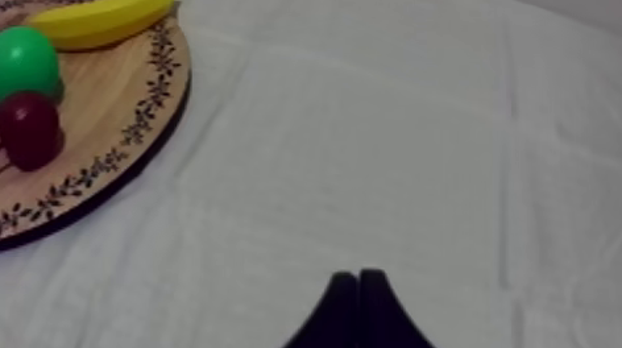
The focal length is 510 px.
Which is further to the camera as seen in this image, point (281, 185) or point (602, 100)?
point (602, 100)

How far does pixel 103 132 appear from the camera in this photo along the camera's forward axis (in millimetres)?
329

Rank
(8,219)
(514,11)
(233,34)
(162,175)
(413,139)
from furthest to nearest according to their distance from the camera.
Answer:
1. (514,11)
2. (233,34)
3. (413,139)
4. (162,175)
5. (8,219)

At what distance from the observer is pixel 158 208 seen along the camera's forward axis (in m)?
0.31

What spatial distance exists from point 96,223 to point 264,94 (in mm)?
166

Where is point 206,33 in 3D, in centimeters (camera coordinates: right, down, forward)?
(-9.4, -12.3, 43.6)

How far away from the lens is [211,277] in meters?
0.28

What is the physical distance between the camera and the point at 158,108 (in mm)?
346

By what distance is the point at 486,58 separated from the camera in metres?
0.48

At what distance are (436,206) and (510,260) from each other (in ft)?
0.21

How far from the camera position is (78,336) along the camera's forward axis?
0.25 meters

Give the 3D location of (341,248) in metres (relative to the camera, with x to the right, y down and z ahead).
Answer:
(0.019, 0.046, 0.313)

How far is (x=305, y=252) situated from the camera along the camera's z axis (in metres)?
0.31

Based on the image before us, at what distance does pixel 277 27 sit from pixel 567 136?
0.28 m

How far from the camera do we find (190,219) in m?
0.31

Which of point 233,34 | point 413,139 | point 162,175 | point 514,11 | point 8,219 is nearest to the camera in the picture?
point 8,219

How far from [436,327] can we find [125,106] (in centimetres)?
25.6

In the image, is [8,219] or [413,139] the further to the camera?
[413,139]

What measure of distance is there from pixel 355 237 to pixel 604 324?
0.606 ft

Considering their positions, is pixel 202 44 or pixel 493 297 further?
pixel 202 44

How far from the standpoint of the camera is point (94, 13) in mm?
367

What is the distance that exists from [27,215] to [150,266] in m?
0.09

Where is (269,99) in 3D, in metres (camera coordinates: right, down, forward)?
(-0.032, -0.057, 0.390)
